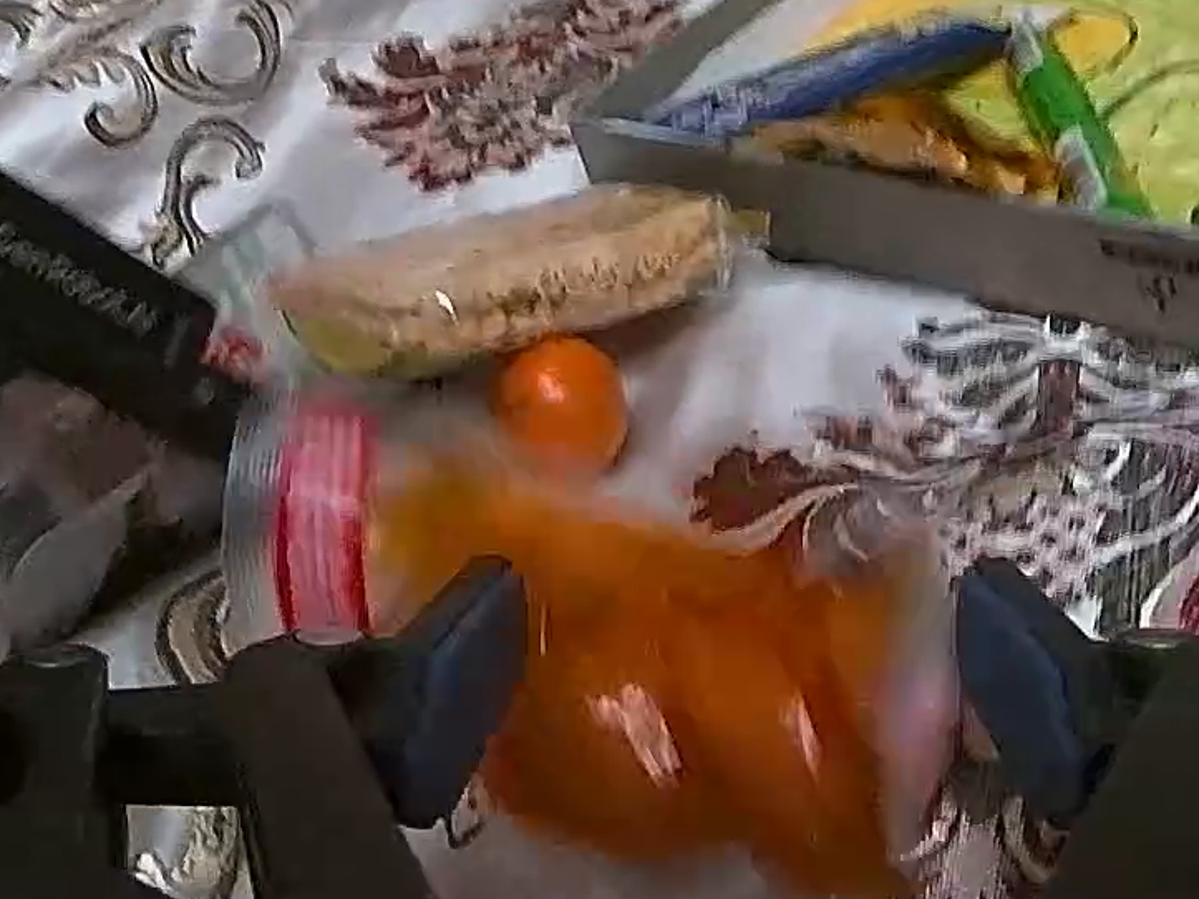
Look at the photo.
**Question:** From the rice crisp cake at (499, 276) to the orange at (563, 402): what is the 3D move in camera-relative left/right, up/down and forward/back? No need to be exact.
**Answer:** Right: 15 mm, down: 28 mm, back: 6 mm

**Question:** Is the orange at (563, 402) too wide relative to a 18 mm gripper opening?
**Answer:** Yes

